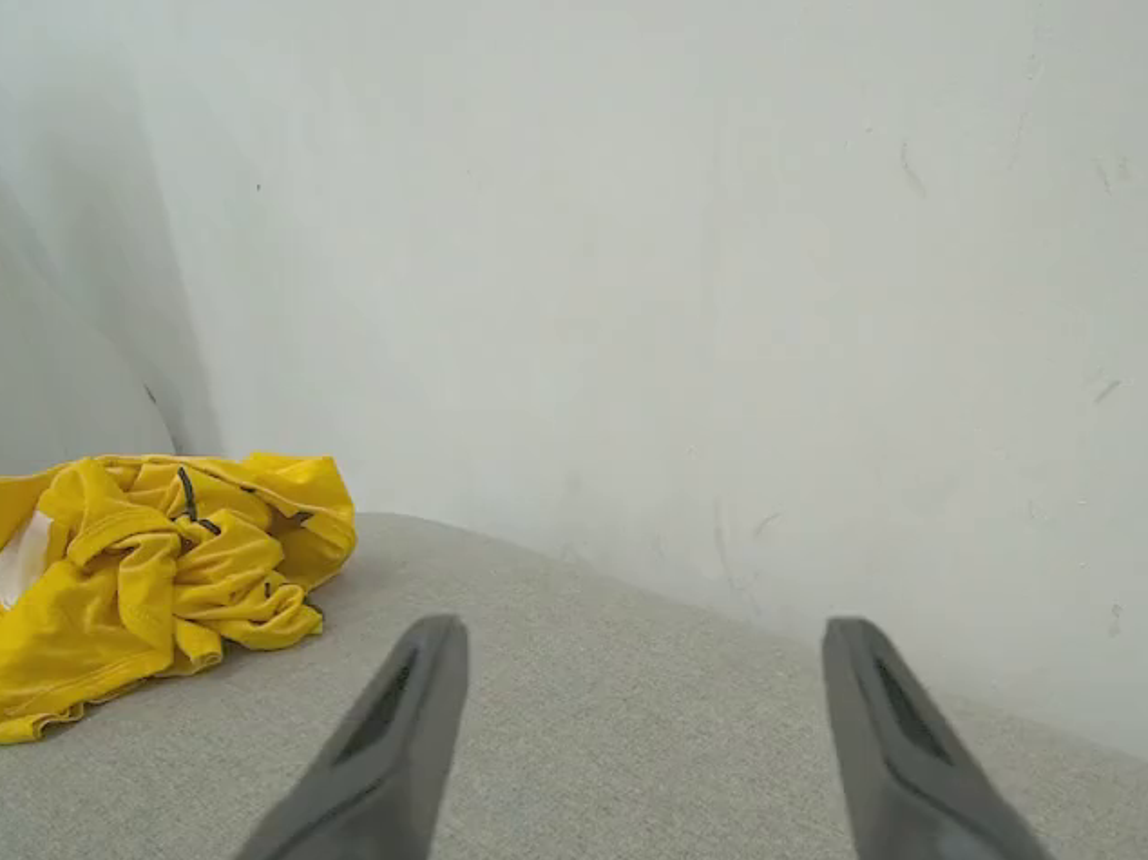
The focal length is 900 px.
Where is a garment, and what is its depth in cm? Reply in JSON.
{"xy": [131, 576], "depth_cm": 41.4}
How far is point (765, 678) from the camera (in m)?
0.437
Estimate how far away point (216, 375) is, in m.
1.053
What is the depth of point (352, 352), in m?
0.866
